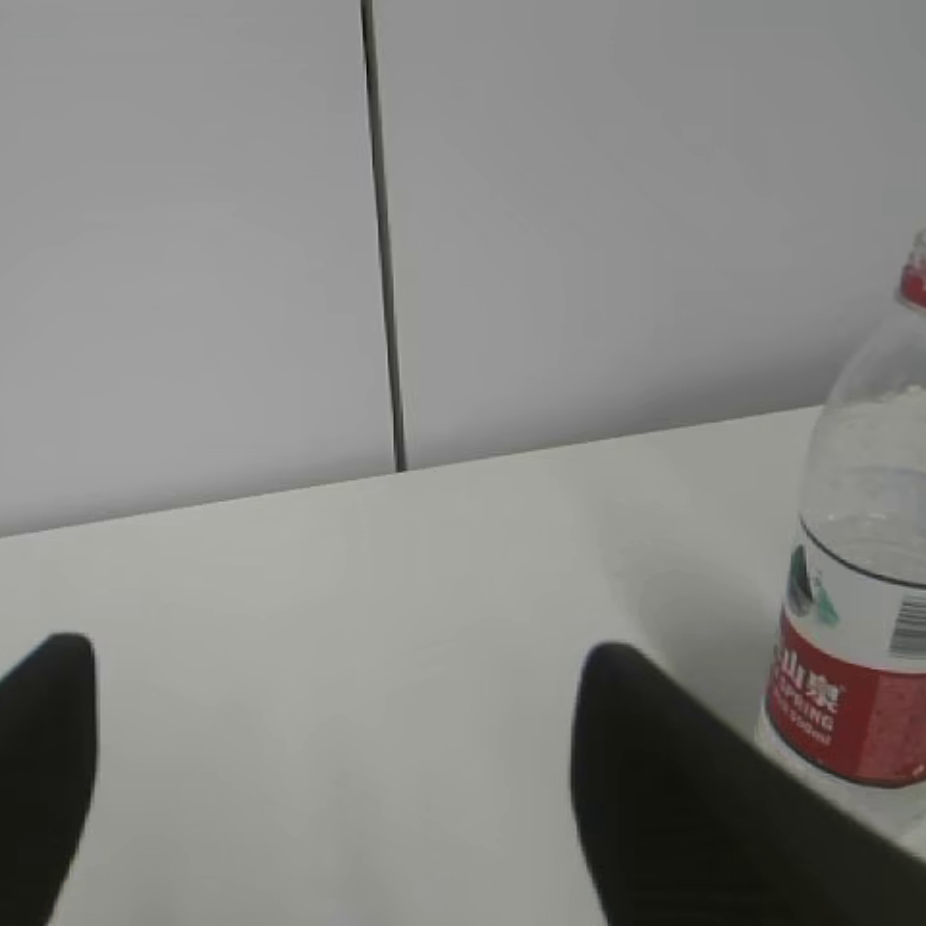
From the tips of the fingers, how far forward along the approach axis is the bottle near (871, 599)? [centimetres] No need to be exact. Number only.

16

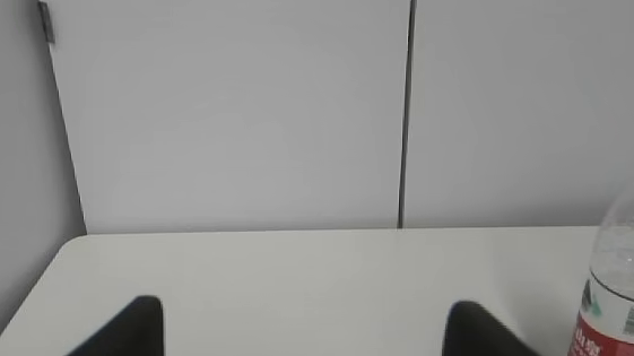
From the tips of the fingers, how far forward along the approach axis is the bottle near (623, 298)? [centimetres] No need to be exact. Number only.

22

